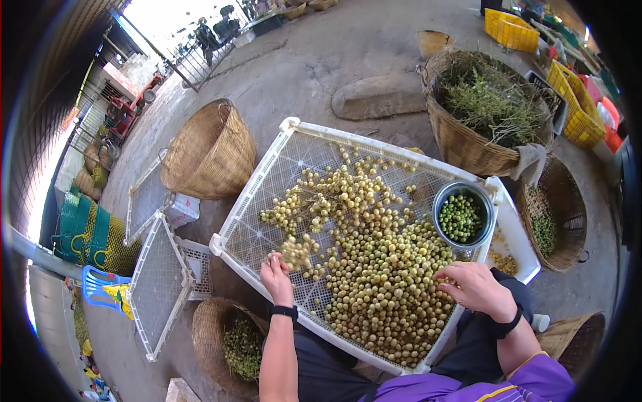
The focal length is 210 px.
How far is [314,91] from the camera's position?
133.8 cm

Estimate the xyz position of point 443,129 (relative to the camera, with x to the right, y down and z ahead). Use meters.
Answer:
(0.420, -0.239, 0.592)

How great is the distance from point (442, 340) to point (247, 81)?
95.81 inches

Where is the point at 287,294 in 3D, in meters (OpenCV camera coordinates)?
(-0.075, 0.206, 0.408)

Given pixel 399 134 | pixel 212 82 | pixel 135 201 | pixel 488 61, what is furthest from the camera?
pixel 212 82

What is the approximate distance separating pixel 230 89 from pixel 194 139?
3.524 feet

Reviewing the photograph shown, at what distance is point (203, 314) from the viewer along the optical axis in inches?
32.10

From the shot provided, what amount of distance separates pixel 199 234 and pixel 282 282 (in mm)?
1126

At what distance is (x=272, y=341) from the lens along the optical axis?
341 millimetres

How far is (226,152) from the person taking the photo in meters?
0.879

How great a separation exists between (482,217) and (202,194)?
119.8 cm

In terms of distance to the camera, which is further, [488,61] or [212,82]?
[212,82]

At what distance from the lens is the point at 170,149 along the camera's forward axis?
107.3 centimetres

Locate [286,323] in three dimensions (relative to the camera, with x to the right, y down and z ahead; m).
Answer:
(-0.074, 0.261, 0.373)

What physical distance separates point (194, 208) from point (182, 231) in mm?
253

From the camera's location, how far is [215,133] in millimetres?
1266

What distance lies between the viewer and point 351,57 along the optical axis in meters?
1.367

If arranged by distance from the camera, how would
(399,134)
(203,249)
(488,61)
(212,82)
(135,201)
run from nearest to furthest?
(488,61) → (399,134) → (203,249) → (135,201) → (212,82)

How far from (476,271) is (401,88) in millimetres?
1120

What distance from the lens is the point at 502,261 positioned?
0.573 m

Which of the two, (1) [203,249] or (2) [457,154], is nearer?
(2) [457,154]

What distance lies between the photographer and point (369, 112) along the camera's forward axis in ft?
3.523

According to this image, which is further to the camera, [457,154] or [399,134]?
[399,134]
